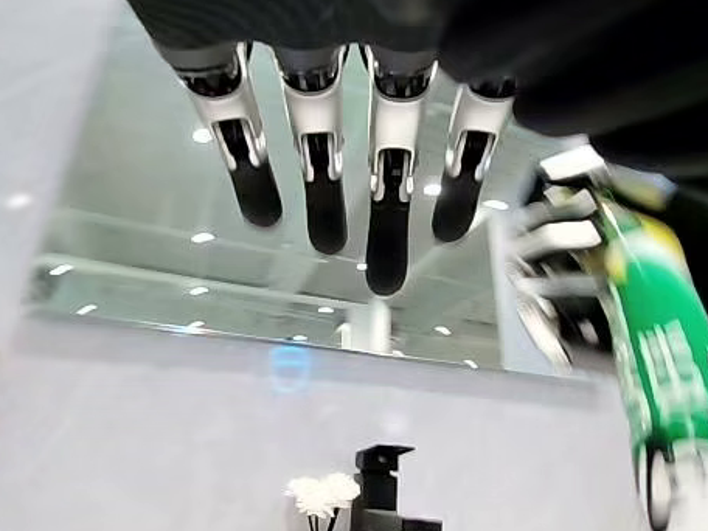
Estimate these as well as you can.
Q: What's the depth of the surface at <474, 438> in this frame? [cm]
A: Roughly 64.5 centimeters.
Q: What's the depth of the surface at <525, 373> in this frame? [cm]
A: Roughly 70.1 centimeters.
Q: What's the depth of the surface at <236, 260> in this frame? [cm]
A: Roughly 64.3 centimeters.
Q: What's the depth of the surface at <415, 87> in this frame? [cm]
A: Roughly 11.6 centimeters.
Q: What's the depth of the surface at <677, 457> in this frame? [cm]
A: Roughly 18.4 centimeters.
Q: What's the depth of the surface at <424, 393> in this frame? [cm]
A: Roughly 65.1 centimeters.
